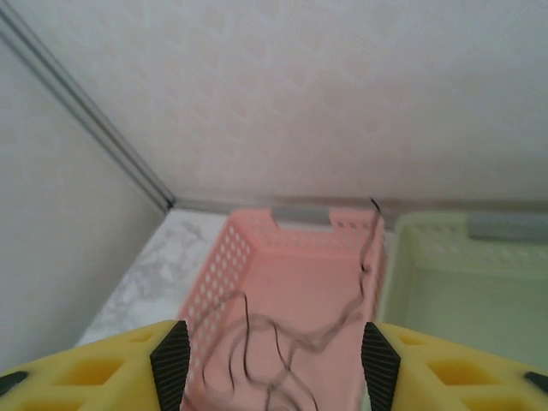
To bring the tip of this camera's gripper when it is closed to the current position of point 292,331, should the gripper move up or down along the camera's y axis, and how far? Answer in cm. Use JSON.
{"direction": "down", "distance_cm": 11.3}

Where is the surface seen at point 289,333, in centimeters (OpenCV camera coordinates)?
(1.9, 15.0, 40.4)

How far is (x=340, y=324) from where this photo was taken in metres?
0.388

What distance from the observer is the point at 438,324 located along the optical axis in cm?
34.7

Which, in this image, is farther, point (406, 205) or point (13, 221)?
point (13, 221)

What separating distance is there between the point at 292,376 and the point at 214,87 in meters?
0.348

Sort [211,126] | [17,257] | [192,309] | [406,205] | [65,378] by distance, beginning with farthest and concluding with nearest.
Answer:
[17,257]
[211,126]
[406,205]
[192,309]
[65,378]

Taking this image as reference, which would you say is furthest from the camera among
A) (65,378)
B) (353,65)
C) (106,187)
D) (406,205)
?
(106,187)

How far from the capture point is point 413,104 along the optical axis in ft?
1.057

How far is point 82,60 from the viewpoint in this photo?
1.565 feet

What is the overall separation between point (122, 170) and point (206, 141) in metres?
0.233

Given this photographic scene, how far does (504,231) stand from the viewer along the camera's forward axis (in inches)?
12.42

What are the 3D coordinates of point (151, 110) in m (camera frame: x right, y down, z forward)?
(-0.185, -0.147, 0.507)

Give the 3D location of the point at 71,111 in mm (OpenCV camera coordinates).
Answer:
(-336, -160, 556)

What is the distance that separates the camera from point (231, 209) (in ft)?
1.987

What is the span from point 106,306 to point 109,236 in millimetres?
137

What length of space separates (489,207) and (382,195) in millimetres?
123

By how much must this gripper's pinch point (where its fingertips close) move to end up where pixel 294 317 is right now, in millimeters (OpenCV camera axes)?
(24, 99, 323)

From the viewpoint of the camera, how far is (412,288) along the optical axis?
38.1 cm

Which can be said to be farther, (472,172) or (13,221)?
(13,221)

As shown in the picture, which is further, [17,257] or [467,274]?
[17,257]

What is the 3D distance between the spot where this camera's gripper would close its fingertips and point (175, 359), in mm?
27

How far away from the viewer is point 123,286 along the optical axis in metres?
0.584

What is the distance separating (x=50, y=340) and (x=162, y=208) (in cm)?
30.6

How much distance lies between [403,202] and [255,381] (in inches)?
11.29

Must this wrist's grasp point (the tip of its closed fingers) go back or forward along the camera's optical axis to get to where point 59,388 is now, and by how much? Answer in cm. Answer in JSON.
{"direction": "back", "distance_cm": 3.3}

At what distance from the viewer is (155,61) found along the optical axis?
1.369 feet
